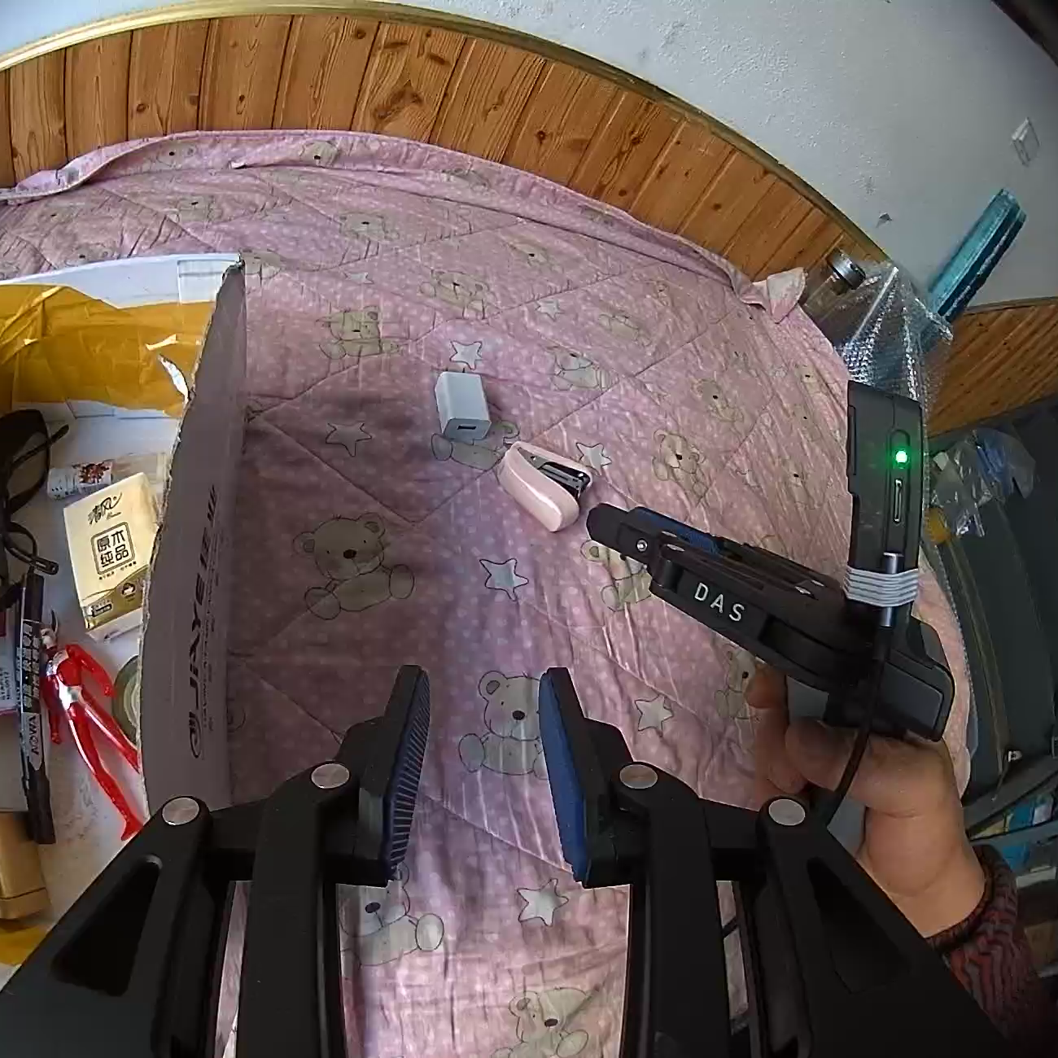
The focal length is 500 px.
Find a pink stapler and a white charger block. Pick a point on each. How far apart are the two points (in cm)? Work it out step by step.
Pink stapler: at (548, 483), depth: about 30.6 cm
White charger block: at (461, 404), depth: about 31.8 cm
Difference in the image plane: about 7.7 cm
Depth difference = 31.8 - 30.6 = 1.2 cm
Total distance = sqrt(difference in the image plane^2 + depth difference^2) = sqrt(7.7^2 + 1.2^2) = 7.8 cm
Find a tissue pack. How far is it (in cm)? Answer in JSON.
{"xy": [102, 561], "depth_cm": 19.5}
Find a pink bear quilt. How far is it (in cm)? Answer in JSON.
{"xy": [400, 505], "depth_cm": 29.2}
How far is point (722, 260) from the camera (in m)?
0.587
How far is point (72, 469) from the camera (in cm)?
21.9
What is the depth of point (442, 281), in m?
0.402
